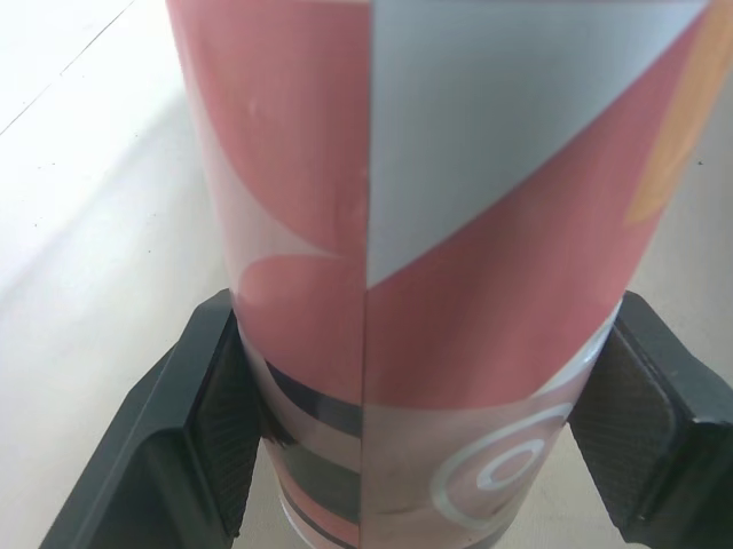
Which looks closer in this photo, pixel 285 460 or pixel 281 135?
pixel 281 135

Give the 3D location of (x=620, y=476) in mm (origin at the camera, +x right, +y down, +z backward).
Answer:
(37, 31, -67)

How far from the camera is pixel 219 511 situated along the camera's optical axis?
6.4cm

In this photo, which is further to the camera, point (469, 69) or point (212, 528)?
point (212, 528)

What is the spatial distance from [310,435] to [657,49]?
2.36 inches

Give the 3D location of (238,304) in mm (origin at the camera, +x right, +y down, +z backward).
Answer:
(-18, 5, -63)

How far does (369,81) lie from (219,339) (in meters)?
0.04

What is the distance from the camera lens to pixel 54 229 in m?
0.20

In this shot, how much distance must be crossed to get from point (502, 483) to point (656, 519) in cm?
2.1

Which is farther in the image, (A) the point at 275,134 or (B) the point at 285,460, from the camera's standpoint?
(B) the point at 285,460

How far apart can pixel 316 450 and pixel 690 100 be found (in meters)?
0.06

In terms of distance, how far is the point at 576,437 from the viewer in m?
0.08

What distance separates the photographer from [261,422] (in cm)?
7.4

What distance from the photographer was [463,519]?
6.9 cm

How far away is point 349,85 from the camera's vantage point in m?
0.04

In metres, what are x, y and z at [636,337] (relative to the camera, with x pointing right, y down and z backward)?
(0.038, 0.010, -0.064)

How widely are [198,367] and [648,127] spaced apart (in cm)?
6.2

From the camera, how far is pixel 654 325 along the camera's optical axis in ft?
0.22

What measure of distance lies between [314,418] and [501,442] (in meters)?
0.03

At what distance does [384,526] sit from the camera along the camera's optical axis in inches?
2.65

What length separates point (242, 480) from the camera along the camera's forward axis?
70 mm
